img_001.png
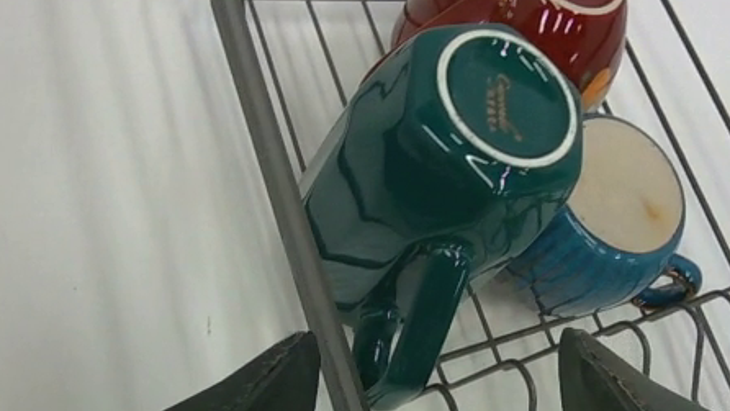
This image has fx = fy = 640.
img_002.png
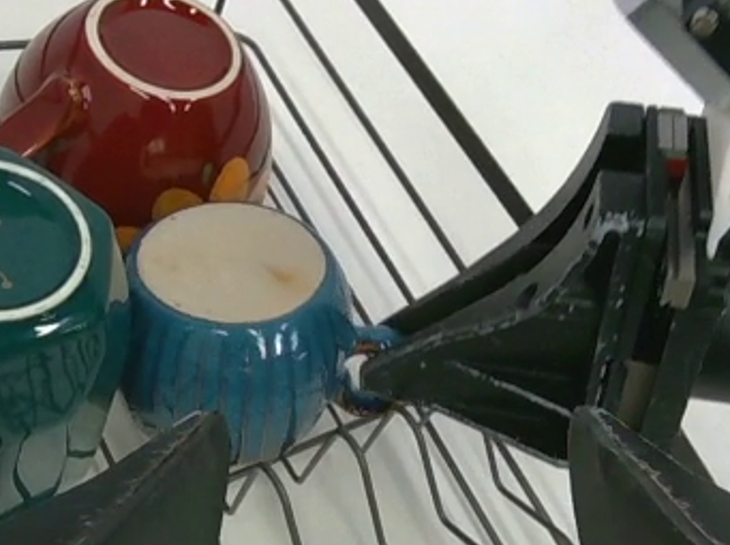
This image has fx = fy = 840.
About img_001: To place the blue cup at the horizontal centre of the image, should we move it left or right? left
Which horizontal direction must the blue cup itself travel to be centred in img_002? right
